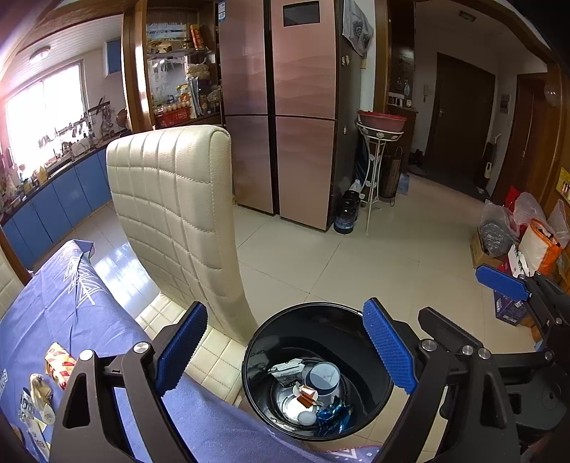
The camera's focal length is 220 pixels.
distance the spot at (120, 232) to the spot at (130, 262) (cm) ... 57
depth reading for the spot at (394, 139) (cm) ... 117
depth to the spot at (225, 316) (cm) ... 39
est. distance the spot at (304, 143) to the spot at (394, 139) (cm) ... 60
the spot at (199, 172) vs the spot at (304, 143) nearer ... spot at (199, 172)
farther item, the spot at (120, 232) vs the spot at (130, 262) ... spot at (120, 232)
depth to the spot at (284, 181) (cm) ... 147
